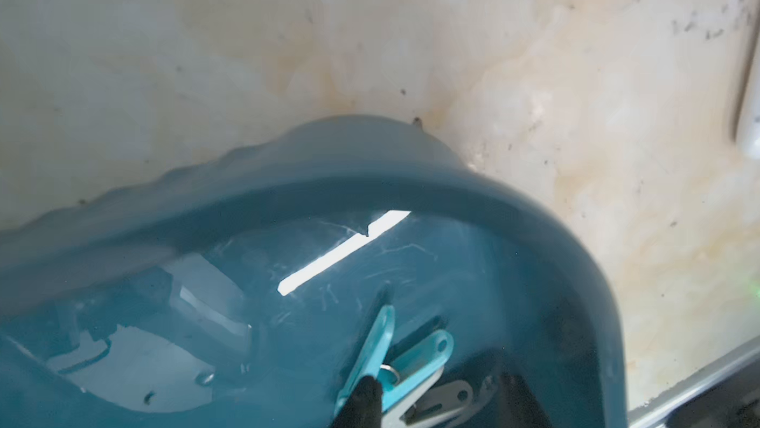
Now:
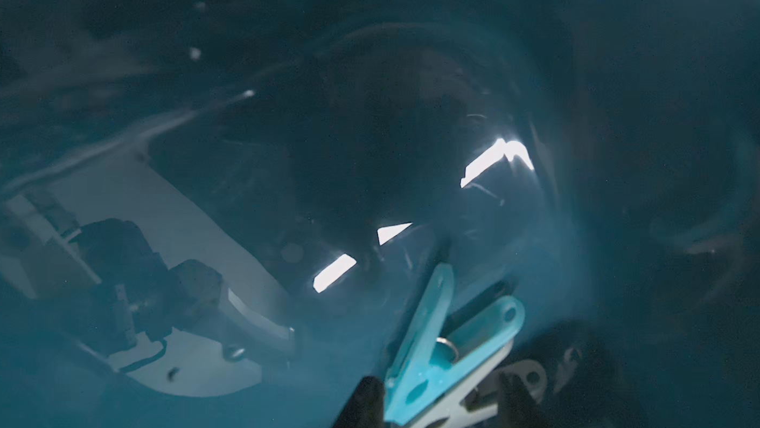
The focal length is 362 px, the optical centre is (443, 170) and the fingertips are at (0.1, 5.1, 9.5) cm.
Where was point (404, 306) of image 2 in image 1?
[355, 338]
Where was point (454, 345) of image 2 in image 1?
[395, 370]
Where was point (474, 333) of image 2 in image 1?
[412, 360]
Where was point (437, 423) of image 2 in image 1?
out of view
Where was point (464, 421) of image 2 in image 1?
out of view
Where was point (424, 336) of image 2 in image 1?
[370, 362]
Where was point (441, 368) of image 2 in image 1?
[387, 388]
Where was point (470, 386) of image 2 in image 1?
[409, 403]
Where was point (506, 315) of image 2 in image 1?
[438, 345]
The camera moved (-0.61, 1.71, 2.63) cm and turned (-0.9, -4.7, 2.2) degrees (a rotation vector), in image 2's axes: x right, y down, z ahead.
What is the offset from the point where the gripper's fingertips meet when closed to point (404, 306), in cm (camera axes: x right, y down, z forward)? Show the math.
Match in image 1: (355, 338)
Lens distortion: small, but non-square pixels can throw off triangulation
Depth by eye ≈ 11.4 cm
Right of the camera ≈ -1.2 cm
Down from the camera ≈ 4.0 cm
Offset = (right, down, depth) − fingertips = (-1.2, 4.0, 11.4) − (0.1, 5.1, 9.5) = (-1.3, -1.1, 1.9) cm
Between the fingers? no
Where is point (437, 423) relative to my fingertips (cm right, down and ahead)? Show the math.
Match in image 1: out of view, so can't triangulate
Depth by eye ≈ 12.3 cm
Right of the camera ≈ -0.2 cm
Down from the camera ≈ 8.0 cm
Offset = (right, down, depth) − fingertips = (-0.2, 8.0, 12.3) − (0.1, 5.1, 9.5) = (-0.3, 2.9, 2.8) cm
Between the fingers? no
